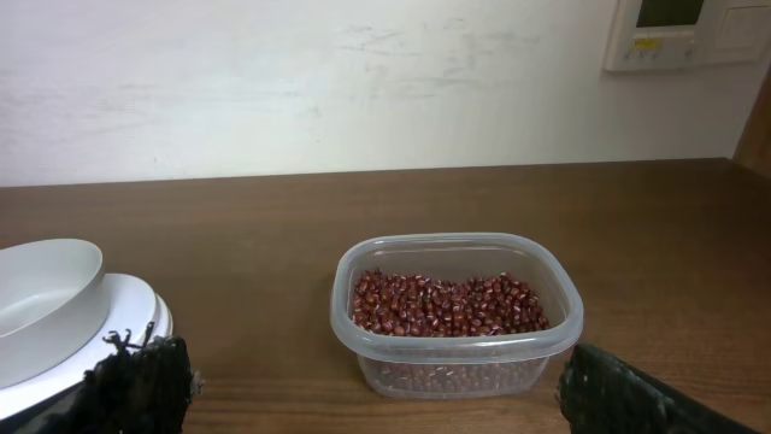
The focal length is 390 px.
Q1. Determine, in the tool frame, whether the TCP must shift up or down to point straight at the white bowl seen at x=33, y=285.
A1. down

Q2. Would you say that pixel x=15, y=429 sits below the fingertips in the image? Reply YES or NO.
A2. YES

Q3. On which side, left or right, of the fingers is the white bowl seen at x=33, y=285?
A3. left

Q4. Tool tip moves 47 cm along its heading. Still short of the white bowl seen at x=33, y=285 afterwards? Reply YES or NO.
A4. NO

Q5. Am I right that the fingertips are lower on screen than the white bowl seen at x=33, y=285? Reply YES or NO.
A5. YES

